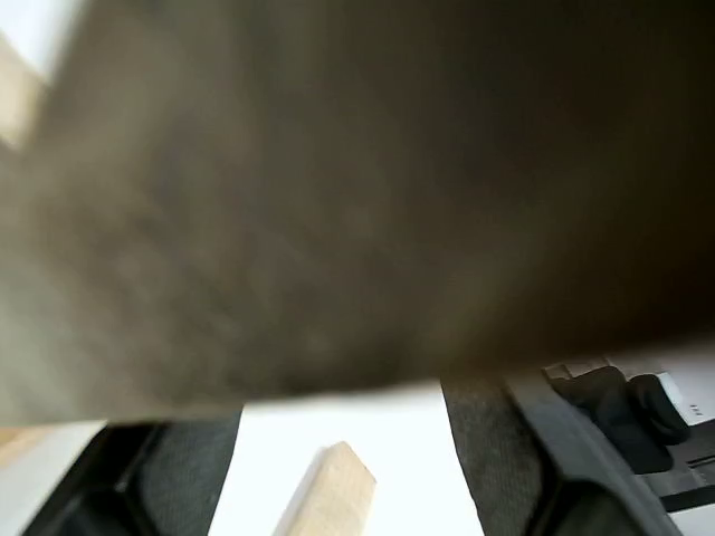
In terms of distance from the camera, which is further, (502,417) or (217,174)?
(502,417)

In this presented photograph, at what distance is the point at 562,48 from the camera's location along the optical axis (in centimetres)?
2.8

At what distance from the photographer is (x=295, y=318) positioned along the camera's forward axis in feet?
0.139

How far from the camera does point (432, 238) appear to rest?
1.38 inches

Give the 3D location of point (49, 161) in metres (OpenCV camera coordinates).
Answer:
(-0.037, -0.016, 0.041)

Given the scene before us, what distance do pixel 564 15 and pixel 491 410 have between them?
0.059 metres

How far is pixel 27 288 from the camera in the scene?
0.126ft

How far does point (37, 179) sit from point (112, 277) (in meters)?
0.016

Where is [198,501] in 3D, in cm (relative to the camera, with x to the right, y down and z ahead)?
(-3.0, 4.1, 6.7)

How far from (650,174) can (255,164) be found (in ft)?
0.122

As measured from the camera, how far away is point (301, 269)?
40 mm

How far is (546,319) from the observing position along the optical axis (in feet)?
0.106

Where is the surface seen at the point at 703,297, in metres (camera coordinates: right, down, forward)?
(0.032, 0.000, 0.030)

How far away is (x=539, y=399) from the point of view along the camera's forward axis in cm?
6.1

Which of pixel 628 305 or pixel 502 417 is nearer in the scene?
pixel 628 305

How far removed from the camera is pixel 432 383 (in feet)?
0.134

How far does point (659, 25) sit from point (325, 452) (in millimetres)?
234

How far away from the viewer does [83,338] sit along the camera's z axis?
0.136 ft
